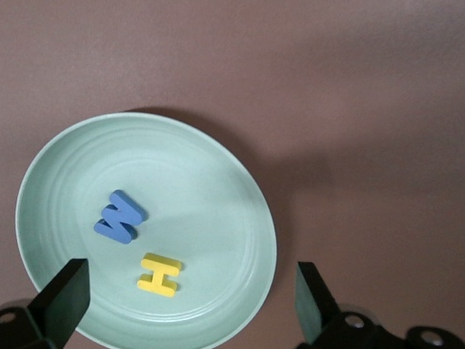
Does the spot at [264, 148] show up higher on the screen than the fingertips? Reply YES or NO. YES
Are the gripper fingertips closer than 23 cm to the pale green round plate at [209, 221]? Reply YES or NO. YES
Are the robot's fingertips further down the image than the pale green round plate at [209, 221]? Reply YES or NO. YES
